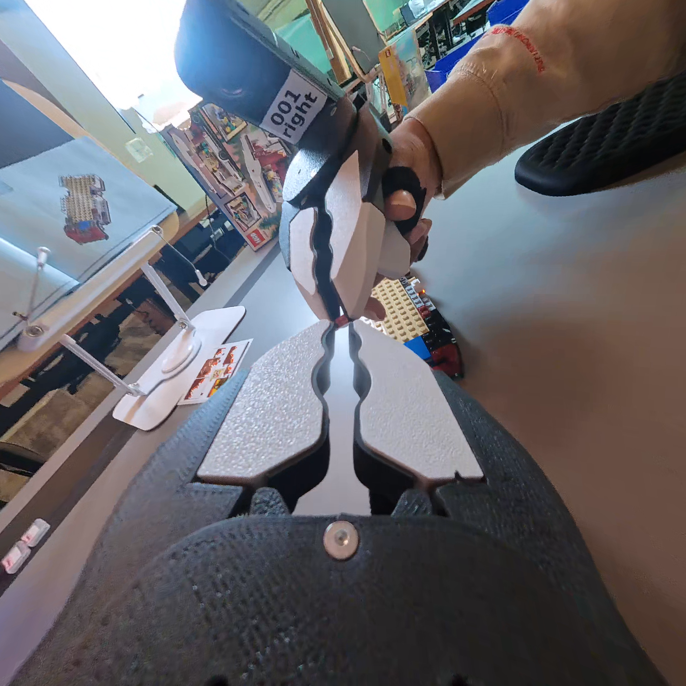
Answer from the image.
Of the tan studded plate at (401, 315) and the sticker sheet at (215, 367), the camera is closer to the tan studded plate.
Between point (168, 209) and point (510, 172), the one more in the foreground is point (510, 172).
From where the picture was taken, point (466, 70) is about 21.7 cm away.
In this photo, of point (571, 663) and point (548, 204), the more distant one is point (548, 204).
Between the tan studded plate at (401, 315) and the sticker sheet at (215, 367), the distance is 27.0 cm.
Of point (508, 252) and point (139, 373), the shallower in depth is point (508, 252).
